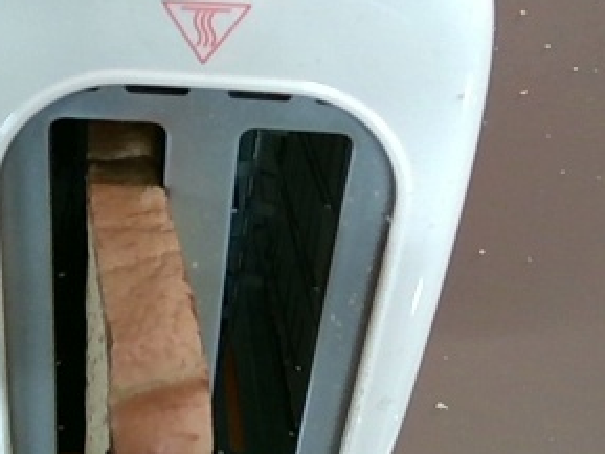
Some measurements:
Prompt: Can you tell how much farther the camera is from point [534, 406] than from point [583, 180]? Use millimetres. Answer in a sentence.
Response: Subtracting the depth of point [583, 180] from that of point [534, 406] gives 76mm.

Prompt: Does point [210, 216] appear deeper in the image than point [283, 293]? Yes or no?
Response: No

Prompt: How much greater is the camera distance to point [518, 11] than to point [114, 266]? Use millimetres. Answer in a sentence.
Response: With point [114, 266] set to zero depth, point [518, 11] sits at 182mm.

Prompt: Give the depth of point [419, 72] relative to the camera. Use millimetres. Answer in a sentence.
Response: Judging by eye, point [419, 72] is 166mm from the camera.

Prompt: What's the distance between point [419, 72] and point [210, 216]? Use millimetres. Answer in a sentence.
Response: The distance separating point [419, 72] and point [210, 216] is roughly 56mm.

